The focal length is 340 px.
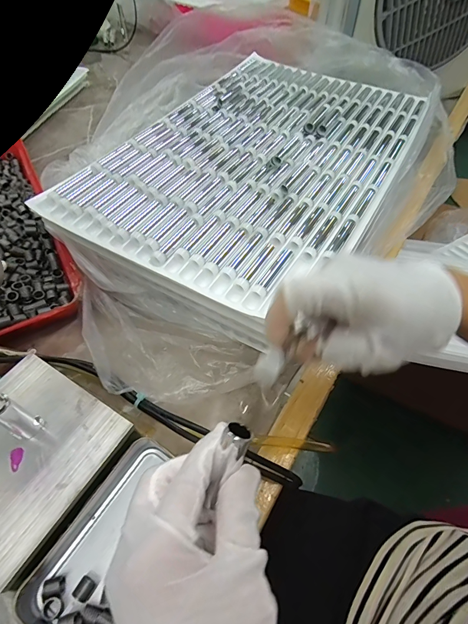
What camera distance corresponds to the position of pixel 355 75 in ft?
1.841

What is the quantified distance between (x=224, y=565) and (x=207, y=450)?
2.13 inches

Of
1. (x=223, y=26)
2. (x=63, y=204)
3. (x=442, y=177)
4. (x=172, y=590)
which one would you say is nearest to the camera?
(x=172, y=590)

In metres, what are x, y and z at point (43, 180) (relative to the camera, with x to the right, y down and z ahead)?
(-0.272, -0.187, 0.485)

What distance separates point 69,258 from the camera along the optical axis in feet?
1.262

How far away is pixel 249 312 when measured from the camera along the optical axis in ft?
0.950

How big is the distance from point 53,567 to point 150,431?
11.4cm

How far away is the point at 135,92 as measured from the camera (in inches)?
23.82

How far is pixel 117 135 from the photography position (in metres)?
0.517

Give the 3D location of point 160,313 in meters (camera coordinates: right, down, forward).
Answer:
(-0.081, 0.002, 0.373)

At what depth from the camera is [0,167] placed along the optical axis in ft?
1.734

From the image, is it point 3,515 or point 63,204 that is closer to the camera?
point 3,515

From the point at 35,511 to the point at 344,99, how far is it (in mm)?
616

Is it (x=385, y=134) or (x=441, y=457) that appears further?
(x=441, y=457)

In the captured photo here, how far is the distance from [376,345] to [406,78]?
53.0 centimetres

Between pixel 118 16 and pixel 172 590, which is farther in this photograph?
pixel 118 16

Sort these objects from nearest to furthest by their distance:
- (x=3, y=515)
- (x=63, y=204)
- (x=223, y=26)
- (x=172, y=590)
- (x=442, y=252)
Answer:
(x=172, y=590) → (x=3, y=515) → (x=63, y=204) → (x=223, y=26) → (x=442, y=252)

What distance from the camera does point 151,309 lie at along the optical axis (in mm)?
373

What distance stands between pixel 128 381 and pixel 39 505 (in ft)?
0.402

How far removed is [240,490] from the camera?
0.604 feet

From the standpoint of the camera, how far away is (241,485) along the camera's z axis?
0.611ft

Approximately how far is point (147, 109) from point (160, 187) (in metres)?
0.307

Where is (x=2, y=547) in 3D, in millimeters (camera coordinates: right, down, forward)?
(-150, 153, 220)
